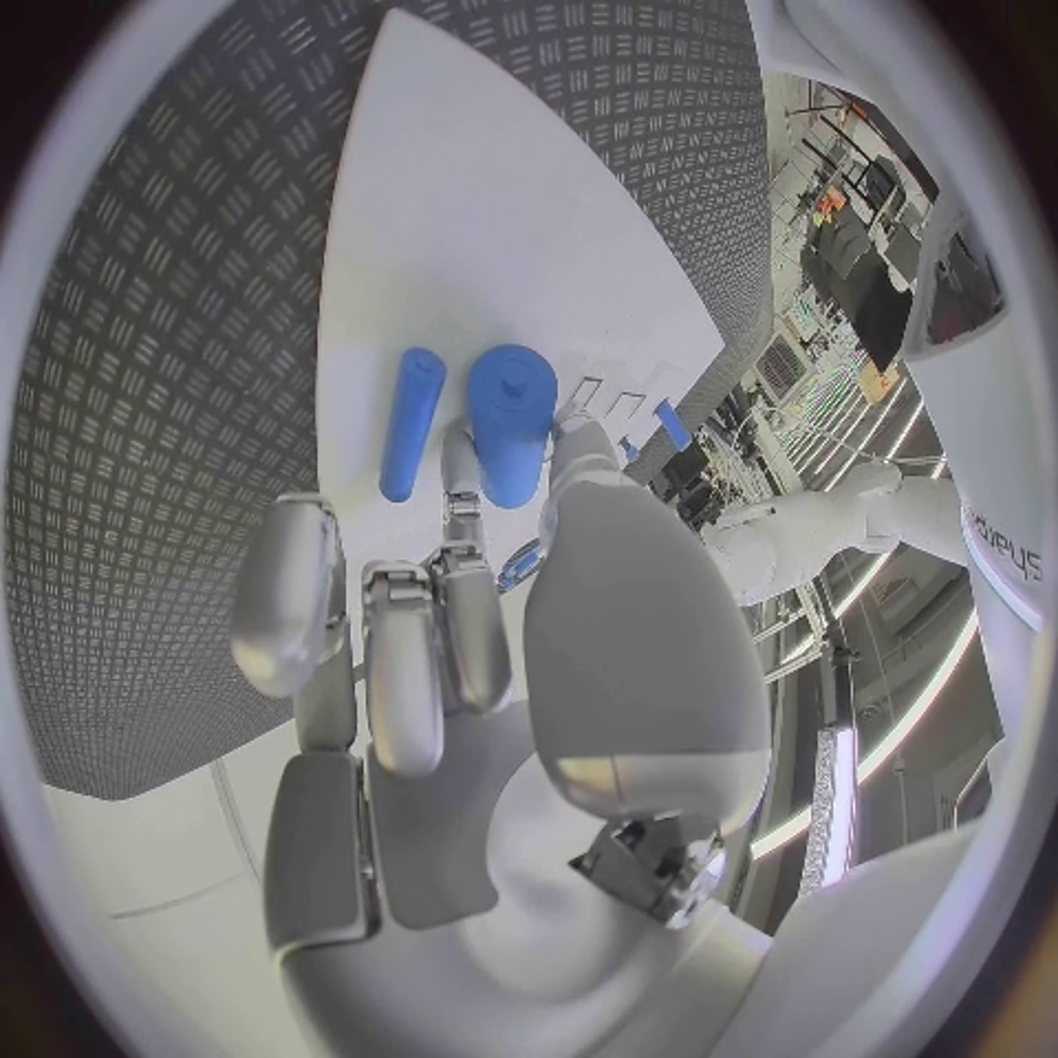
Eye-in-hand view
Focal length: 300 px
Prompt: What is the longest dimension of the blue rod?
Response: It's 5.2 cm long.

